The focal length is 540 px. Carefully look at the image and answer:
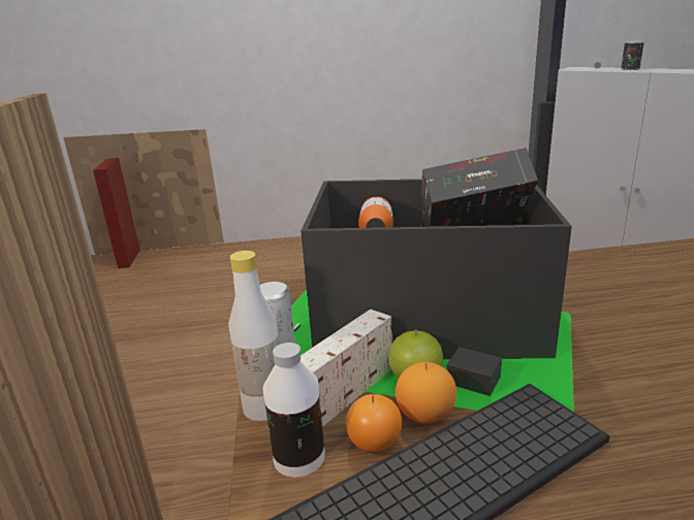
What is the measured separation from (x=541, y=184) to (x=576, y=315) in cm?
187.3

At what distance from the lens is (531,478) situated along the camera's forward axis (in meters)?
0.590

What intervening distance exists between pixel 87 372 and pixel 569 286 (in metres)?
0.917

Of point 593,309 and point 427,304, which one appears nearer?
point 427,304

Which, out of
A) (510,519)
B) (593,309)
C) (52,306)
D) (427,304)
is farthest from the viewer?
(593,309)

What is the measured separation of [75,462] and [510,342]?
2.412 feet

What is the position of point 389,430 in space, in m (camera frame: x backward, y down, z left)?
(-0.636, 0.204, -0.051)

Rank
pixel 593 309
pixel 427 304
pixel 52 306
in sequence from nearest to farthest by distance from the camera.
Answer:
pixel 427 304 → pixel 52 306 → pixel 593 309

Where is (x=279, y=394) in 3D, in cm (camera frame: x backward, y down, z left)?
(-59.6, 14.8, 7.4)

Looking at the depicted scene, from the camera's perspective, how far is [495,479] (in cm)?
58.9

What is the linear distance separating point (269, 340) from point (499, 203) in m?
0.417

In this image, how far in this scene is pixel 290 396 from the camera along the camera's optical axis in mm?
594

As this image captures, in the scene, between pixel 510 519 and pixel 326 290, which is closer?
pixel 510 519

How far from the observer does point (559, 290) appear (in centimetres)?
76.8

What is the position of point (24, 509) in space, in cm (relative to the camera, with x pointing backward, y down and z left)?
(-74.7, 33.4, 43.0)

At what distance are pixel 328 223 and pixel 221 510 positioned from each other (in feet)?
2.927

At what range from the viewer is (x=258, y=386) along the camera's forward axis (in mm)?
710

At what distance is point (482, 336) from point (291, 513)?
1.275 feet

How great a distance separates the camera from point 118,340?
7.381ft

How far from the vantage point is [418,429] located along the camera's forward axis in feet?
2.278

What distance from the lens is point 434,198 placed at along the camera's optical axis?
0.794 m

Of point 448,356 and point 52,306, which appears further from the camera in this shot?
point 52,306

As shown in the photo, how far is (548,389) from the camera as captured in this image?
2.457ft
